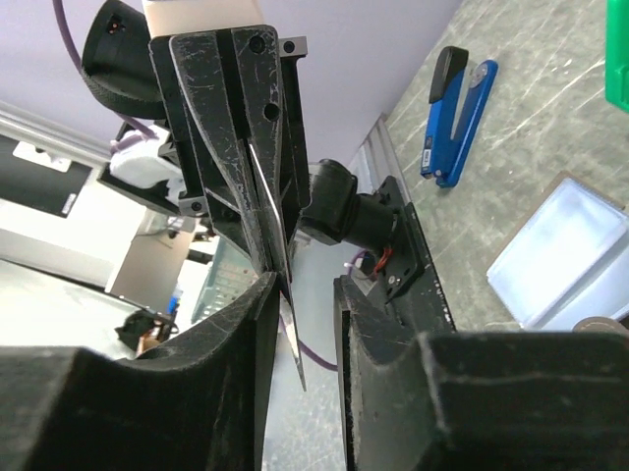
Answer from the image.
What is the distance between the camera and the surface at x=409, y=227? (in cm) 46.7 cm
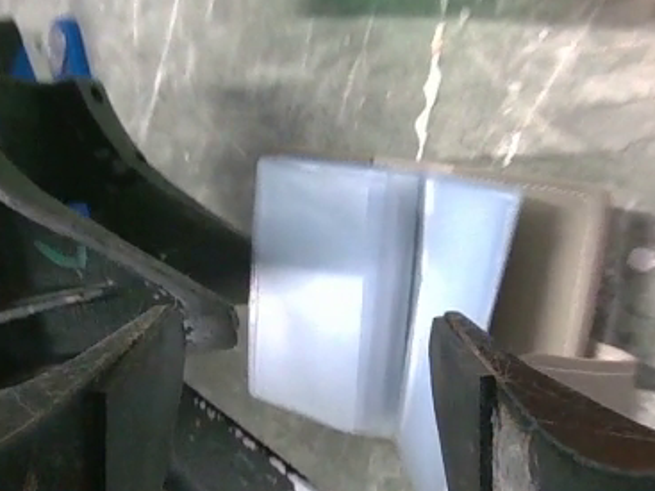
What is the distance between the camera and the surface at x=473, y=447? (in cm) 10.5 cm
